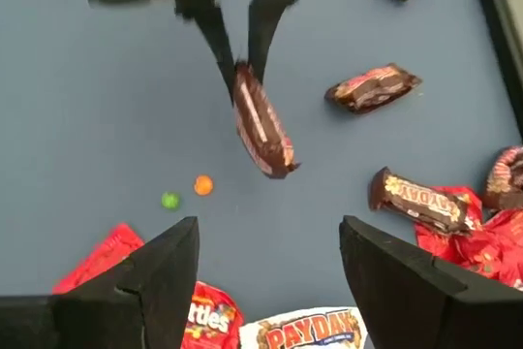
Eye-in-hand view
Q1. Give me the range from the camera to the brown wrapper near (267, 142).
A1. It's roughly 202 mm from the lens.

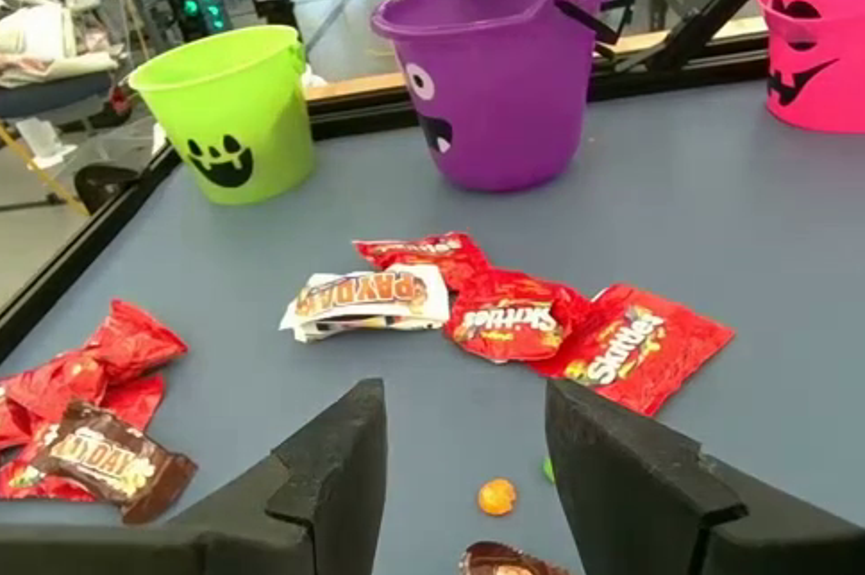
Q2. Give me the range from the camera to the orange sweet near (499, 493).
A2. It's roughly 248 mm from the lens.

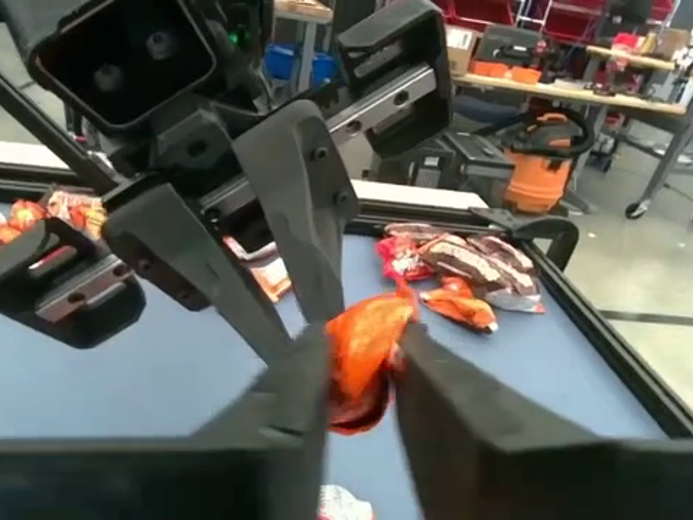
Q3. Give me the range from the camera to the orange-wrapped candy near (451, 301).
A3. It's roughly 456 mm from the lens.

